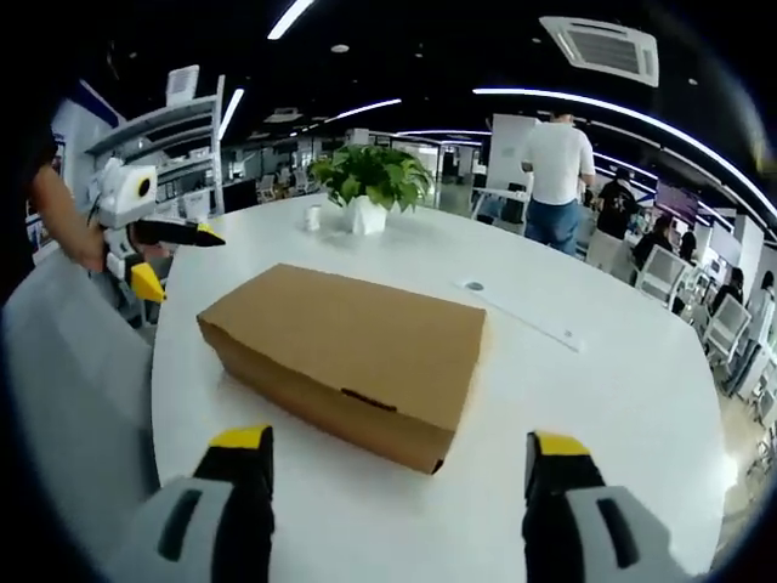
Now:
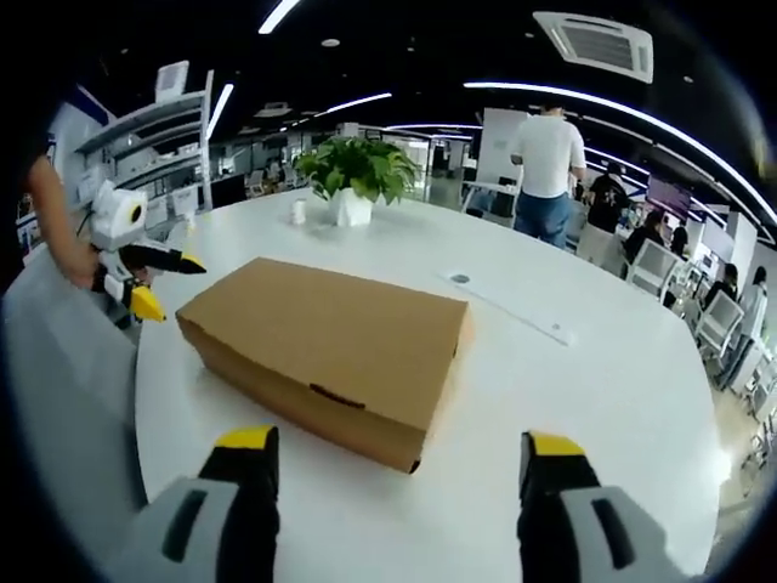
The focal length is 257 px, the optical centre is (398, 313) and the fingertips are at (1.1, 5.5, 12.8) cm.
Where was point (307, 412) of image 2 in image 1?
[330, 414]
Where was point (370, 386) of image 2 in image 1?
[397, 390]
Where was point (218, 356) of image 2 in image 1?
[240, 359]
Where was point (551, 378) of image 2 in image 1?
[563, 383]
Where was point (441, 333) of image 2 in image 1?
[462, 340]
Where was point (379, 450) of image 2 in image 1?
[401, 451]
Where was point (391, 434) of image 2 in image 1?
[420, 436]
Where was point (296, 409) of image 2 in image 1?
[318, 412]
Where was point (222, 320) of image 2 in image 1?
[245, 323]
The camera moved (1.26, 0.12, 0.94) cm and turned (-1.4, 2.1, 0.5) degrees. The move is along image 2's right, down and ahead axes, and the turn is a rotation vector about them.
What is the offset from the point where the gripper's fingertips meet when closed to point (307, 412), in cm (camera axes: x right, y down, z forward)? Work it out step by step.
Same point in image 1: (330, 414)
Lens distortion: too large to triangulate
Depth by eye ~ 18.6 cm
Right of the camera ~ -7.3 cm
Down from the camera ~ 7.9 cm
Offset = (right, down, depth) - fingertips = (-7.3, 7.9, 18.6) - (1.1, 5.5, 12.8) = (-8.4, 2.4, 5.8) cm
Between the fingers? no
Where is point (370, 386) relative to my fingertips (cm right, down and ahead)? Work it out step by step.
Same point in image 1: (397, 390)
Lens distortion: too large to triangulate
Depth by eye ~ 16.1 cm
Right of the camera ~ -1.8 cm
Down from the camera ~ 4.8 cm
Offset = (right, down, depth) - fingertips = (-1.8, 4.8, 16.1) - (1.1, 5.5, 12.8) = (-2.9, -0.7, 3.3) cm
Between the fingers? no
